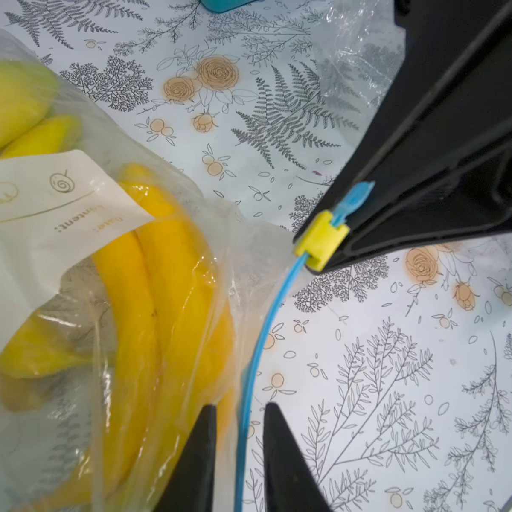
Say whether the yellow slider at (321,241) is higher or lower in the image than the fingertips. Higher.
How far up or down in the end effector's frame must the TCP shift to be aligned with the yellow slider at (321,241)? 0.054 meters up.
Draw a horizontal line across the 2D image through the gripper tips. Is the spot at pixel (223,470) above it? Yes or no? No.
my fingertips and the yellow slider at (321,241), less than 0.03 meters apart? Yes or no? No.
